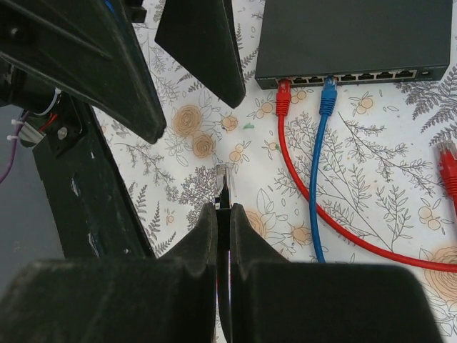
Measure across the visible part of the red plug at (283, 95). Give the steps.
True size ≈ 3.5 cm
Opposite edges: (283, 115), (284, 79)
Size in pixels = sqrt((284 - 283)^2 + (115 - 79)^2) = 36 px
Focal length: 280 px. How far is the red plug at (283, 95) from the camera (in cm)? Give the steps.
Depth = focal length * true size / size in pixels = 280 * 3.5 / 36 = 27.2 cm
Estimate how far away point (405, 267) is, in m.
0.219
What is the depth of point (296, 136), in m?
0.275
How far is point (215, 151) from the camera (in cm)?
31.0
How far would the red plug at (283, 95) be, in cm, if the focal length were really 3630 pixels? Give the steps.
Depth = focal length * true size / size in pixels = 3630 * 3.5 / 36 = 352.9 cm
